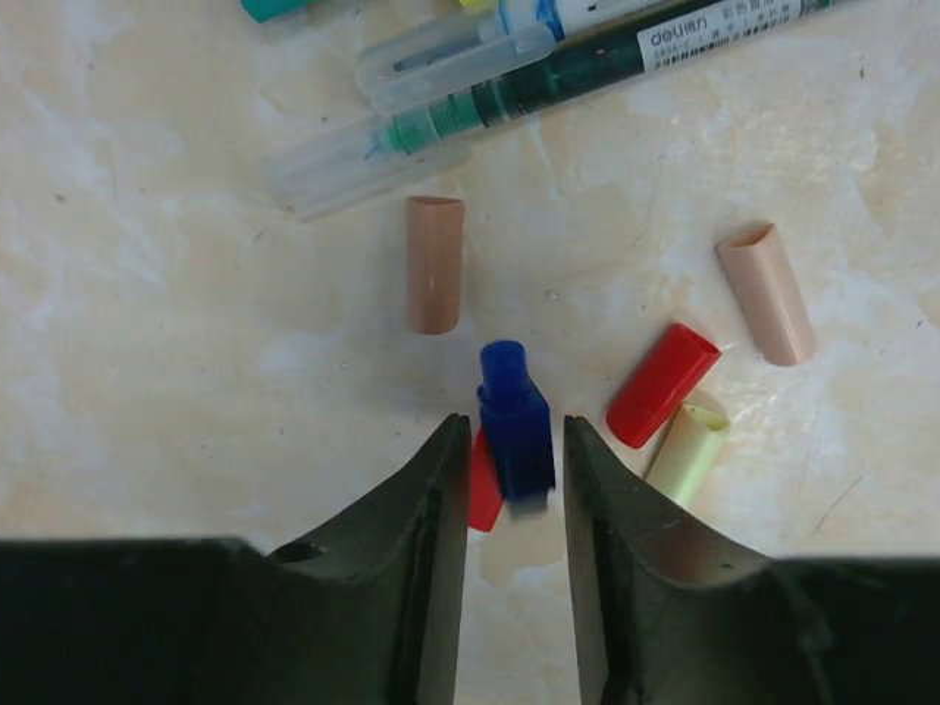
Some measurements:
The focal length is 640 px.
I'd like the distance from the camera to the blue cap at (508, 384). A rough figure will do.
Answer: 12 cm
